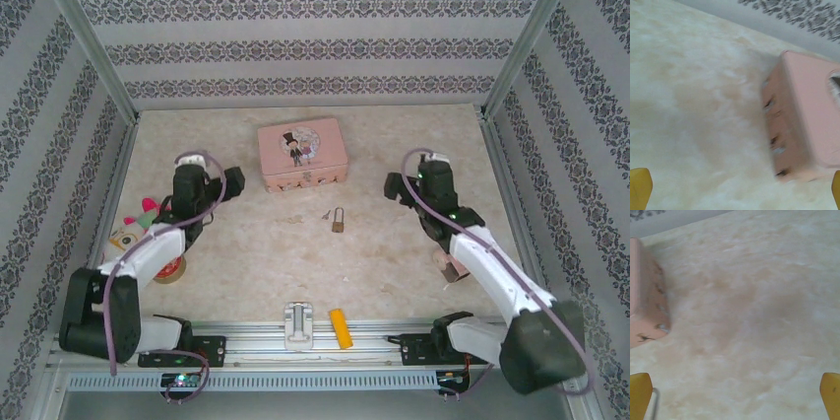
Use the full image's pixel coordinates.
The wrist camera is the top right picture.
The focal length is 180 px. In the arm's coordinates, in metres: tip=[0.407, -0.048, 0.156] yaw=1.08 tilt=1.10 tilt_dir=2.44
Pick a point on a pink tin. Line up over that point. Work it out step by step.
Pink tin: pixel (826, 125)
Spot straight below the gripper: (694, 209)
Gap right in the image: about 0.130 m
Gap up in the image: about 0.088 m
Image right, in the arm's axes = (cos(yaw), sin(yaw)) = (cos(1.08), sin(1.08)) = (0.471, 0.882)
Image up, in the arm's axes = (-sin(yaw), cos(yaw)) = (-0.882, 0.471)
Move = gap right * image right + gap up * image up = 0.130 * (0.471, 0.882) + 0.088 * (-0.882, 0.471) = (-0.016, 0.156) m
New position = tip + move = (0.407, -0.048) + (-0.016, 0.156) = (0.391, 0.108) m
Distance to move = sqrt((-0.016)^2 + 0.156^2) = 0.157 m
Lined up already (within 0.02 m)? 0.157 >= 0.02, so no
